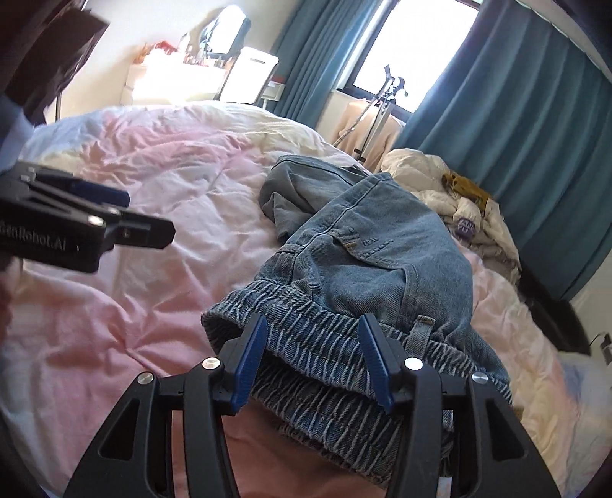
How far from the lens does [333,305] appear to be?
0.156 metres

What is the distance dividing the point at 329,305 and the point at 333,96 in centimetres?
181.2

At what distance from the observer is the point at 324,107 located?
1530mm

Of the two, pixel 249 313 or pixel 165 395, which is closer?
pixel 165 395

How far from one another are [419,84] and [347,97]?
1.772 ft

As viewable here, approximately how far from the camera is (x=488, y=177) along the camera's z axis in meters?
1.070

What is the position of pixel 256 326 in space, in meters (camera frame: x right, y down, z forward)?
(-0.025, 0.031, 0.103)

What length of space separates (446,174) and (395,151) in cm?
29.9

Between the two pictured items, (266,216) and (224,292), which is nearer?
(224,292)

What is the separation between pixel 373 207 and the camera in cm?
29.3

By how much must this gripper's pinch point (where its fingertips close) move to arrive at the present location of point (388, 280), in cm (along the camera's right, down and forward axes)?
(5.4, -2.0, 3.2)

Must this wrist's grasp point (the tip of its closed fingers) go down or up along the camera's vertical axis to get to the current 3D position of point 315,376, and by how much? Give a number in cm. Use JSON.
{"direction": "down", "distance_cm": 2.6}

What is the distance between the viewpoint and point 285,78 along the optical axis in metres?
1.485

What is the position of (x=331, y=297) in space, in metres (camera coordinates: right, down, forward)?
(0.014, 0.028, 0.163)

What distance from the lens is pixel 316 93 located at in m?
1.423

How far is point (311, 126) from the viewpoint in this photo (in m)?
1.614

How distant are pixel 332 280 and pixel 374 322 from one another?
8.1cm

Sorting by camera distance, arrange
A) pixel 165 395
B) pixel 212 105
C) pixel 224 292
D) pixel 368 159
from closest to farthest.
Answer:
1. pixel 165 395
2. pixel 224 292
3. pixel 212 105
4. pixel 368 159

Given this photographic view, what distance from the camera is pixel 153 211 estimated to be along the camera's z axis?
0.719 ft

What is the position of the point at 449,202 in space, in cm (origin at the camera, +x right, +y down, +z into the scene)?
(63.2, -25.2, 92.3)

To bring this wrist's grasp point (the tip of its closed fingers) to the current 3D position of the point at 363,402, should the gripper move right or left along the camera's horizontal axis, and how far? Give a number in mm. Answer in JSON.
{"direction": "right", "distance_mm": 25}

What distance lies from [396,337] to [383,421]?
4.7cm

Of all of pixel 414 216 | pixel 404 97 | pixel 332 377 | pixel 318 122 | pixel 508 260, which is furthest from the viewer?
pixel 318 122

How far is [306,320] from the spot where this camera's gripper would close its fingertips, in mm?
6

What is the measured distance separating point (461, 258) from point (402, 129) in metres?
1.393

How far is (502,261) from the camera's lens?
0.819 m

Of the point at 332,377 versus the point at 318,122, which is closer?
the point at 332,377
